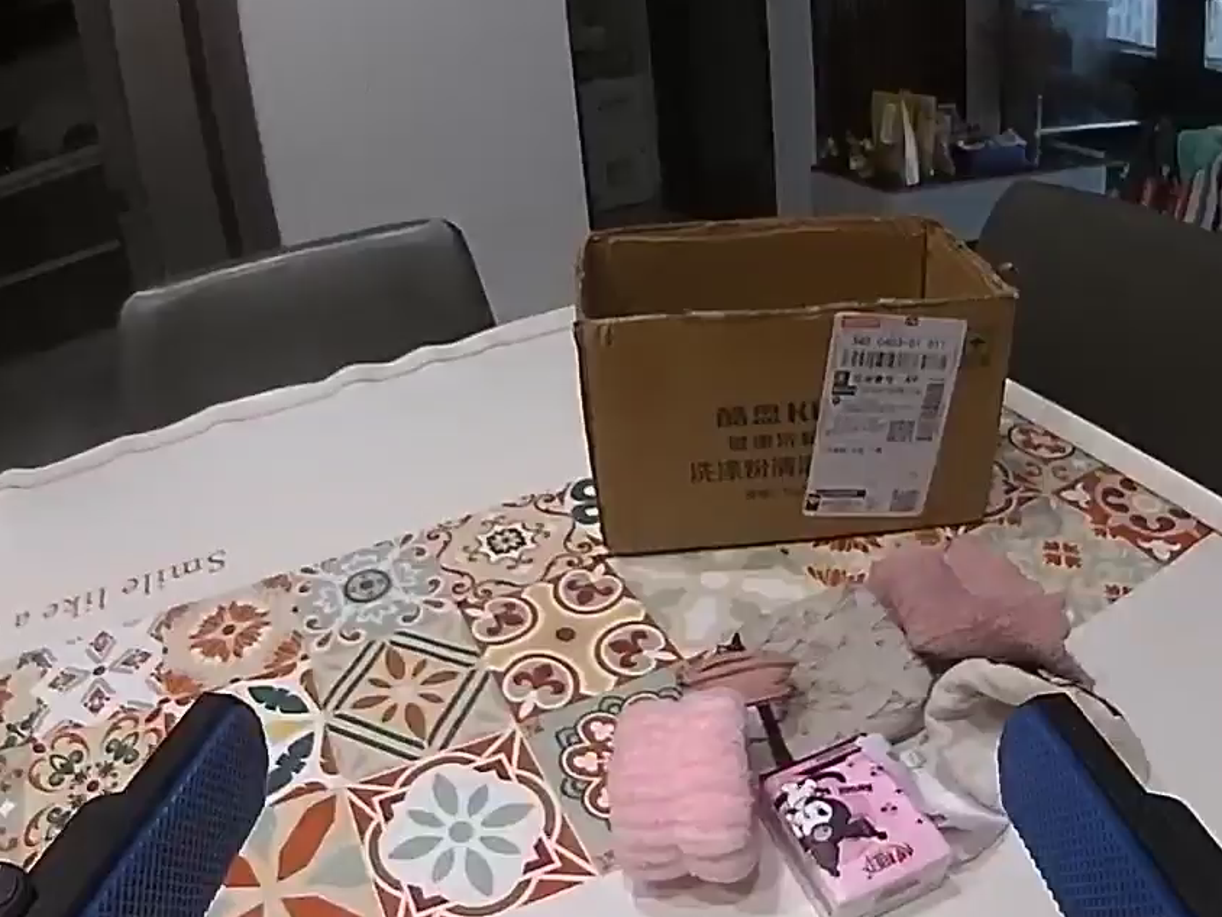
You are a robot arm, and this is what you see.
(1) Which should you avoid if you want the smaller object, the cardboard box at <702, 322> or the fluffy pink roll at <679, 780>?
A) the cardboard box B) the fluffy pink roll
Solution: A) the cardboard box
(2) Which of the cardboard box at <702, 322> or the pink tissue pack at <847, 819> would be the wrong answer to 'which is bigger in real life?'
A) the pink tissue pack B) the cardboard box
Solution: A) the pink tissue pack
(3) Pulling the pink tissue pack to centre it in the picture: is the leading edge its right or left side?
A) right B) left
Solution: B) left
